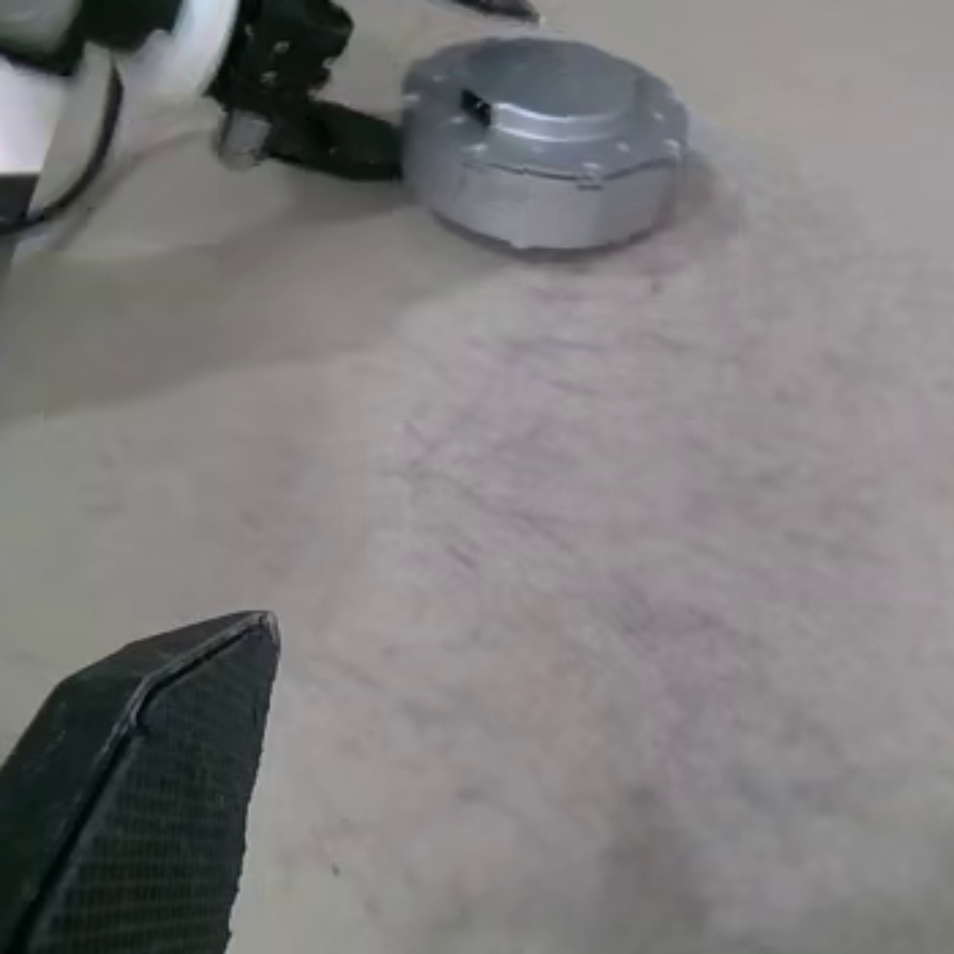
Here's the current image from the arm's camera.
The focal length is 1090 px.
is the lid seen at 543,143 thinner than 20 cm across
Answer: yep
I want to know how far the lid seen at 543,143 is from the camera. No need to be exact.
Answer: roughly 32 cm
